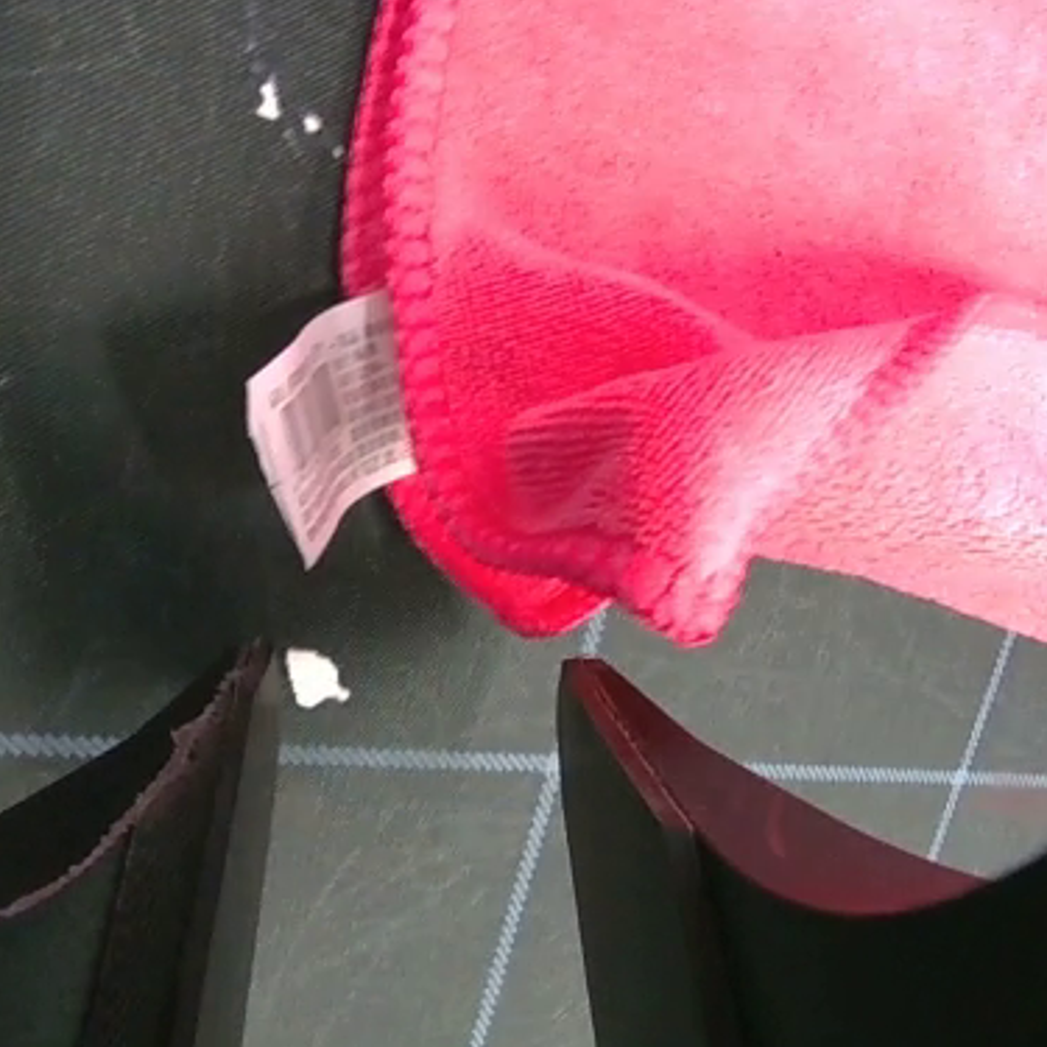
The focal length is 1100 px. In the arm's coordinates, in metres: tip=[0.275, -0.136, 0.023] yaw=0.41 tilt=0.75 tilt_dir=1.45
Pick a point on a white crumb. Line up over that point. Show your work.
White crumb: at (316, 679)
Going straight down, the gripper lands at: (378, 652)
Gap right in the image: about -0.010 m
Gap up in the image: about -0.003 m
Image right, in the arm's axes = (cos(yaw), sin(yaw)) = (cos(0.41), sin(0.41)) = (0.917, 0.399)
Image up, in the arm's axes = (-sin(yaw), cos(yaw)) = (-0.399, 0.917)
Move = gap right * image right + gap up * image up = -0.010 * (0.917, 0.399) + (-0.003) * (-0.399, 0.917) = (-0.008, -0.007) m
New position = tip + move = (0.275, -0.136) + (-0.008, -0.007) = (0.267, -0.143) m
Length of the move = sqrt((-0.008)^2 + (-0.007)^2) = 0.011 m
Already lined up (within 0.02 m)? 0.011 < 0.02, so yes
